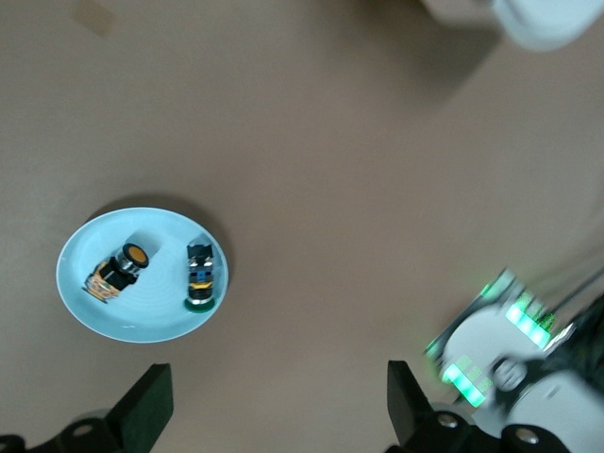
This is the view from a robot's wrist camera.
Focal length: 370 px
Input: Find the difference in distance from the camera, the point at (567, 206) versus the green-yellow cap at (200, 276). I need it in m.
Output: 0.158
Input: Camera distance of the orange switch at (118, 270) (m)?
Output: 0.405
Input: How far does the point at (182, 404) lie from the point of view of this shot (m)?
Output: 0.544
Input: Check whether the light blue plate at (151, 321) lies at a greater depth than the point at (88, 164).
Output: Yes
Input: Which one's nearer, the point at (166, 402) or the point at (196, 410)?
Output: point at (166, 402)
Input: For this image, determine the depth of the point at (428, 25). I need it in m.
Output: 0.406
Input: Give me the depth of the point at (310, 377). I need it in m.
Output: 0.589
